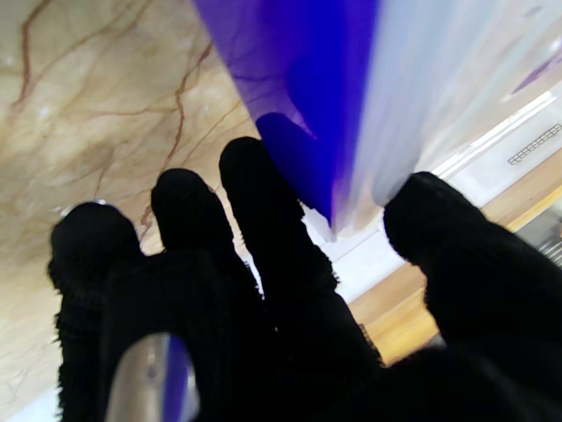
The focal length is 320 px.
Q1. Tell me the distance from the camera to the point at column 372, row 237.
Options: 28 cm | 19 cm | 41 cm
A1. 41 cm

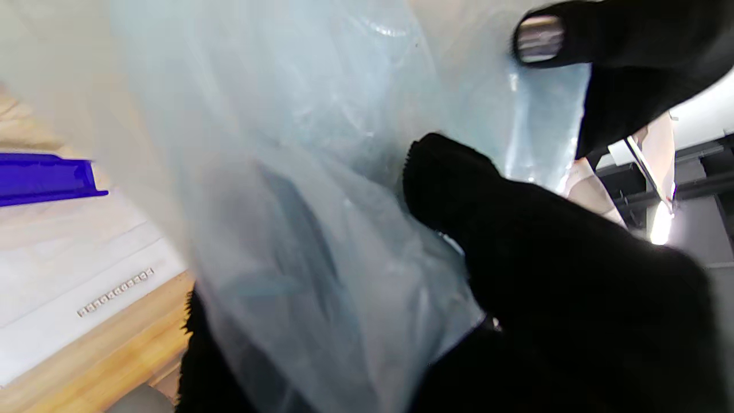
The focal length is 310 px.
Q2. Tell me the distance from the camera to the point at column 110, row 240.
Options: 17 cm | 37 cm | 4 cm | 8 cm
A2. 37 cm

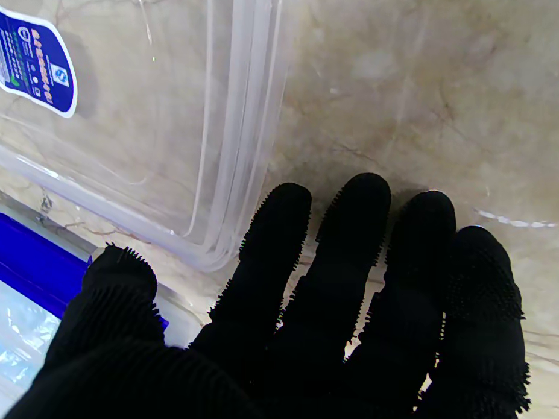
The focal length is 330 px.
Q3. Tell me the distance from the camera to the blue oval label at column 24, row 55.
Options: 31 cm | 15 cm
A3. 15 cm

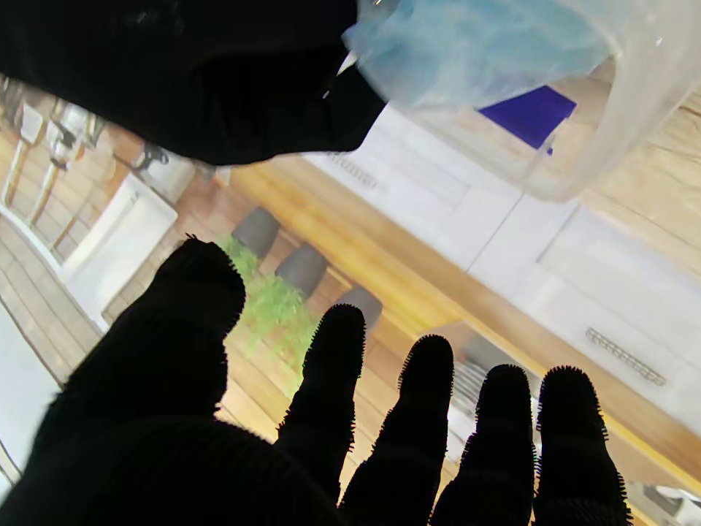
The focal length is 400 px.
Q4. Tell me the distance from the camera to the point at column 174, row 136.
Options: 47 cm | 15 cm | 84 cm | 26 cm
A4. 15 cm

